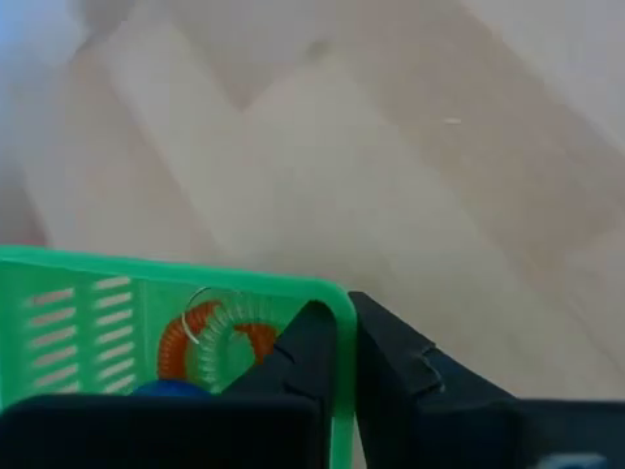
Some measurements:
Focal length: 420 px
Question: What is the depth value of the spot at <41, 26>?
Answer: 0.26 meters

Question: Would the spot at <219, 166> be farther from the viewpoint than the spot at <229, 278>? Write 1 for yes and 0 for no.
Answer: 1

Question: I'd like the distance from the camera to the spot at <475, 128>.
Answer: 0.16 meters

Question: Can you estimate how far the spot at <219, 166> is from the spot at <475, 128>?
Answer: 0.11 meters

